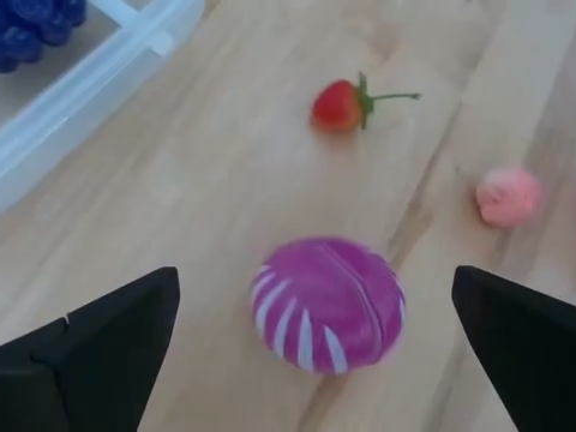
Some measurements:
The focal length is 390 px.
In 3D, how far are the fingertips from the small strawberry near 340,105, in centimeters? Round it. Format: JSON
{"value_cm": 11}
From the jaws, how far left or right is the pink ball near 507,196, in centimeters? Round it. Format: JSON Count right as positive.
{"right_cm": 9}
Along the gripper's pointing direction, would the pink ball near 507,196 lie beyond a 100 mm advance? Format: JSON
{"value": false}
